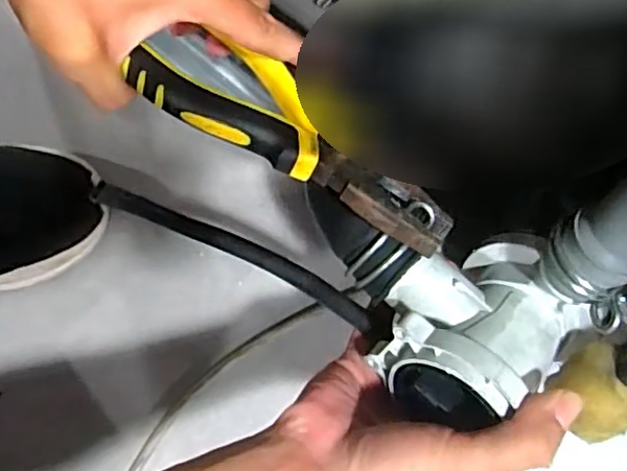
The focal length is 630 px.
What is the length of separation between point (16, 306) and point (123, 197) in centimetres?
17.6

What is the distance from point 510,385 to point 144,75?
19.8 centimetres

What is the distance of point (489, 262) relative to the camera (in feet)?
1.033

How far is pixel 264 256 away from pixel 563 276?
0.488ft

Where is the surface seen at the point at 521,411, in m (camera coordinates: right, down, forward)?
(0.082, 0.069, 0.243)

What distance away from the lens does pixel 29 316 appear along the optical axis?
469 millimetres

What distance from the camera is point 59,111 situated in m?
0.510

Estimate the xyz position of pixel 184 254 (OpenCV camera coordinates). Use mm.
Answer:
(-95, 14, 465)

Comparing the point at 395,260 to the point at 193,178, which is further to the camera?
the point at 193,178

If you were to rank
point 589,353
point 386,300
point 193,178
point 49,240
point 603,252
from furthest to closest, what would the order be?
point 193,178 > point 49,240 > point 386,300 > point 589,353 > point 603,252

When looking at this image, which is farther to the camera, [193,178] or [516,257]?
[193,178]

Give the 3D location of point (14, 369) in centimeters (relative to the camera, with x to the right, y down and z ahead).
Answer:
(-22.0, 9.9, 46.4)

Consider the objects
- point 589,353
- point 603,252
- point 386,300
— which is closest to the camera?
point 603,252

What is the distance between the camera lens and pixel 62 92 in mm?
511

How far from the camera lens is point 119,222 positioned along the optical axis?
0.467 meters

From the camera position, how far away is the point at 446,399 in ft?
0.891

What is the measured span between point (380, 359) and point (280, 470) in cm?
7.1

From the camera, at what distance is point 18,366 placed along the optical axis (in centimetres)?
46.4

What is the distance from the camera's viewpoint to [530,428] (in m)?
0.238

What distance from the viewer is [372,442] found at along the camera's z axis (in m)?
0.252

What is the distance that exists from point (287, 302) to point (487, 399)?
0.228 metres

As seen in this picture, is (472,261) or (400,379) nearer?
(400,379)

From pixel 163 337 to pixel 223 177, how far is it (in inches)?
5.11
